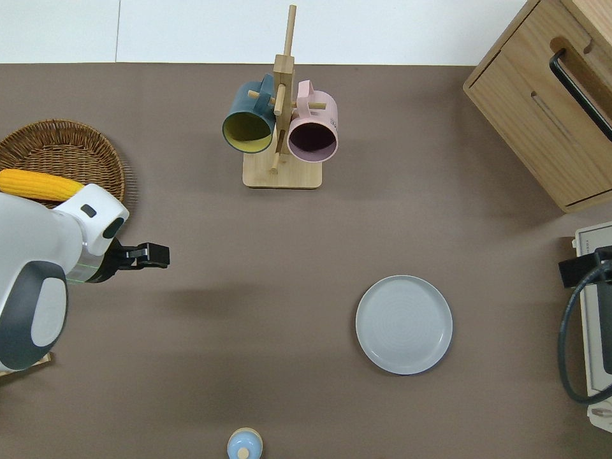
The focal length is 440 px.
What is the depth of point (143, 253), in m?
0.627
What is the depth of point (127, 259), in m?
0.624
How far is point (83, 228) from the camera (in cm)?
52.4
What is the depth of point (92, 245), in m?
0.527
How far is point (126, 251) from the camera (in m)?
0.624
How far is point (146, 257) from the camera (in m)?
0.624
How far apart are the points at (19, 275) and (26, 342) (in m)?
0.064
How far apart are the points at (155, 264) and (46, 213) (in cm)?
22.6
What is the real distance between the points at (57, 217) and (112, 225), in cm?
6.5
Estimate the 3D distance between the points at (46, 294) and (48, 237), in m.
0.060
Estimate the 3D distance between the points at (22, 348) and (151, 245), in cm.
23.8
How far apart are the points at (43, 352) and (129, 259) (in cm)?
20.1
